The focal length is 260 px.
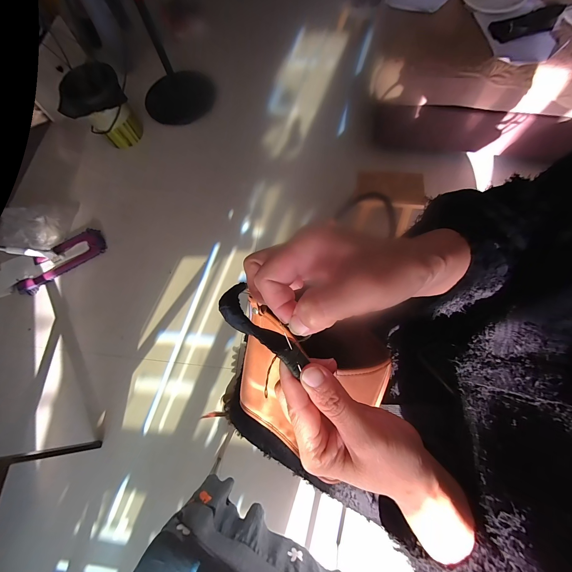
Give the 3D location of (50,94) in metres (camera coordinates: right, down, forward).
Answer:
(-1.192, -0.969, 1.357)

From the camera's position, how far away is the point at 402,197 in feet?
3.13

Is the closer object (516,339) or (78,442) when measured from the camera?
(516,339)

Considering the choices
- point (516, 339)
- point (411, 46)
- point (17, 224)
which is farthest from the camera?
point (17, 224)

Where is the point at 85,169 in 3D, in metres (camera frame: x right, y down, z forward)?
(-1.031, -0.599, 1.367)

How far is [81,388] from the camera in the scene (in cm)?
101.8

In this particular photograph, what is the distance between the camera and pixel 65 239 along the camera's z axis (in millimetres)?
1226

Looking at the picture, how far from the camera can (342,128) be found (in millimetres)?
1229

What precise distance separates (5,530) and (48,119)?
1817 mm

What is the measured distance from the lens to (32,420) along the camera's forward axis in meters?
0.97

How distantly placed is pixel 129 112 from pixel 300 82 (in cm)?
105.7

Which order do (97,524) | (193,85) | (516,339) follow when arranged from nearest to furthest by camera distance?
(516,339) < (97,524) < (193,85)

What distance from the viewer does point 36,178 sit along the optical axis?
1.53 meters

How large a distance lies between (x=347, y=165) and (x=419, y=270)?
1352 mm

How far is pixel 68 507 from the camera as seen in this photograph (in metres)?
0.89

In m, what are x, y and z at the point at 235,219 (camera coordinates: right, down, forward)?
(-0.241, -0.316, 1.265)

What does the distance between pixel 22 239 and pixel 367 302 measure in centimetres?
162.9

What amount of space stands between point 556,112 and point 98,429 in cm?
202.2

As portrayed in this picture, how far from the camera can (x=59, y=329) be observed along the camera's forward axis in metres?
1.11

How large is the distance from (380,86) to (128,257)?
4.120ft

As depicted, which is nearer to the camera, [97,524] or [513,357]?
[513,357]

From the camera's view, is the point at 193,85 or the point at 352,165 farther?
the point at 193,85

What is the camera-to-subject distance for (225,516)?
2.132 ft
